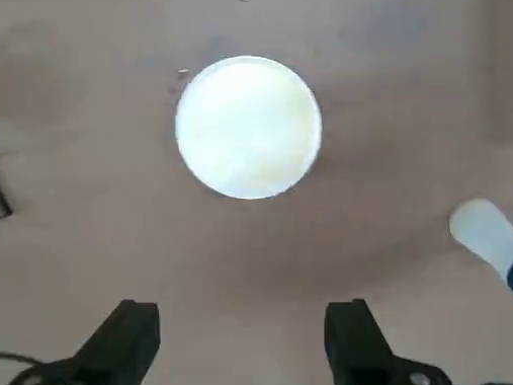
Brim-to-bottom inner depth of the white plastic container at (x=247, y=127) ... 1.8cm
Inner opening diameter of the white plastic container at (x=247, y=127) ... 16.7cm
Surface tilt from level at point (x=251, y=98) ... 5 deg
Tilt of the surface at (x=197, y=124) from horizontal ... 18 deg
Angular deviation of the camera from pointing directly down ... 21 deg
